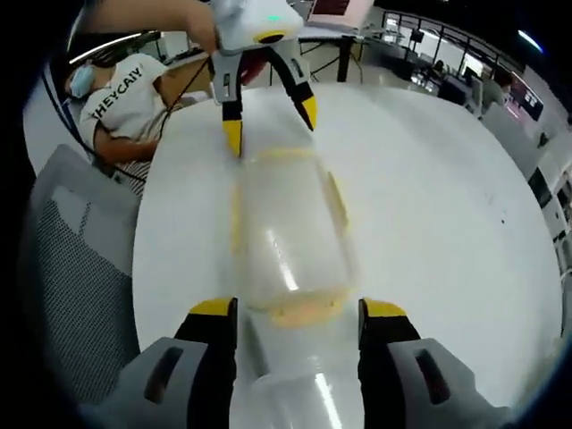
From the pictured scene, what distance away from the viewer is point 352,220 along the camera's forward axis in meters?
0.197

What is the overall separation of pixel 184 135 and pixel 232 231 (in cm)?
23.8

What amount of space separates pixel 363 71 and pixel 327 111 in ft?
12.575

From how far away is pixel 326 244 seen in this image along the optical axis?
0.183 m

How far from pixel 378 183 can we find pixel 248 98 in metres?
0.331

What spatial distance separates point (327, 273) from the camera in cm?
16.8

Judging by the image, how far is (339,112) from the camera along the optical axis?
32.2cm

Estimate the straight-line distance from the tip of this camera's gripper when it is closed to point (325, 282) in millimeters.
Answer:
40

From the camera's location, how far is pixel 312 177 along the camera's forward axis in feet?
0.746

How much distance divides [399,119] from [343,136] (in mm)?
184

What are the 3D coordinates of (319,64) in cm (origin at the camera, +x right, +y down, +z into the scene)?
(45.3, -255.7, 238.9)

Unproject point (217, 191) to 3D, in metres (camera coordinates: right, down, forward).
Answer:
(-0.091, -0.031, 0.216)

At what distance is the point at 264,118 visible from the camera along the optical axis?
30.2cm

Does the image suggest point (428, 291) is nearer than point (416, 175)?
Yes

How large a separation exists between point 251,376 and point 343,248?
0.152 meters

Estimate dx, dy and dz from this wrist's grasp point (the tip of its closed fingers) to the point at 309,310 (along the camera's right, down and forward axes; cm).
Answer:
(0.4, 2.6, 2.2)

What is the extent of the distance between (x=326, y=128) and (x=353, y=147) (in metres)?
0.060

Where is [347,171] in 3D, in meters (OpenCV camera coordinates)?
(0.071, -0.060, 0.235)

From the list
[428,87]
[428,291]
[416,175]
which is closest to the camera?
[428,291]

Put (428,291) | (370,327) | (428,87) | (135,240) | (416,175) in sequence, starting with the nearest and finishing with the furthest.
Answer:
1. (370,327)
2. (428,291)
3. (135,240)
4. (416,175)
5. (428,87)

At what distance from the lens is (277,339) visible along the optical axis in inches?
5.41

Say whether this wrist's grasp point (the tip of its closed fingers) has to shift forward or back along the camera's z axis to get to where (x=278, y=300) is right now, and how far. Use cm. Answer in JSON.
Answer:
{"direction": "forward", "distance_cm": 2.7}

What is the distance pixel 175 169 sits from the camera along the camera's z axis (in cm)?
24.0

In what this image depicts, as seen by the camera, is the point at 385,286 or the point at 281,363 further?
the point at 385,286

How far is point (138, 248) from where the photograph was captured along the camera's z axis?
0.573 feet

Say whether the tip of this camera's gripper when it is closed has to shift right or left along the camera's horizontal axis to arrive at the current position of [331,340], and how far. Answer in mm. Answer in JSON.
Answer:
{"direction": "right", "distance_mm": 22}
